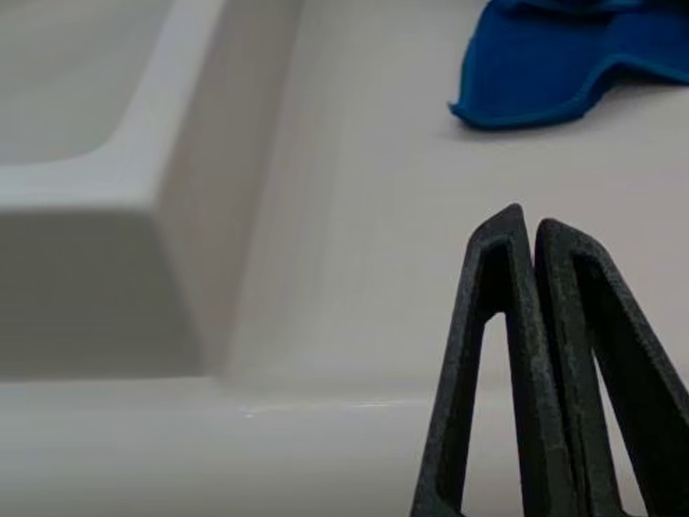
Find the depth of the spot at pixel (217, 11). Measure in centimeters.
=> Maybe 25.8 cm.
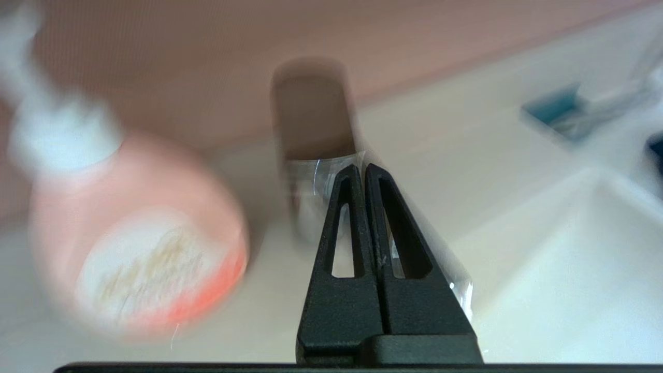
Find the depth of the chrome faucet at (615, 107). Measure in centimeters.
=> Maybe 48.0 cm.
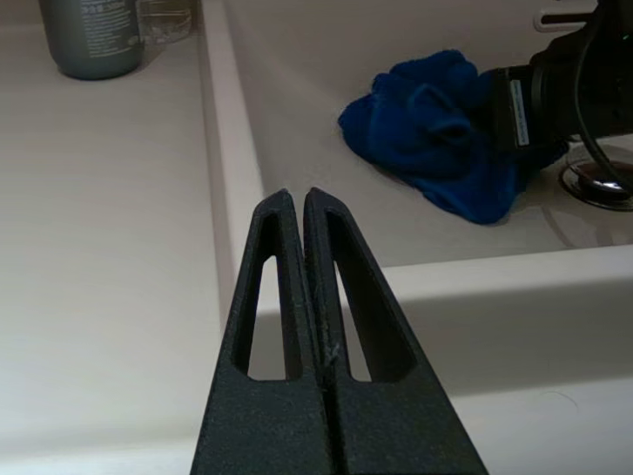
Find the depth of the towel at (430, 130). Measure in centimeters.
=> Maybe 37.6 cm.
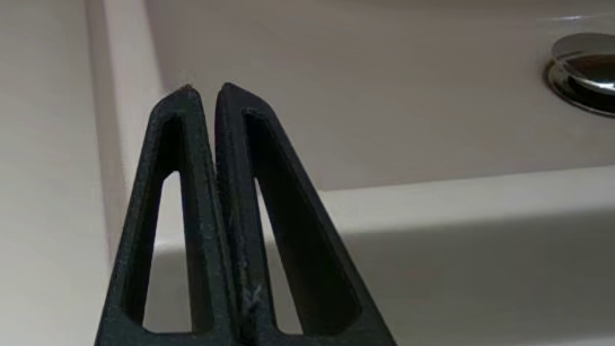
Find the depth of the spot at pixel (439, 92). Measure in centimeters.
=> Maybe 45.1 cm.
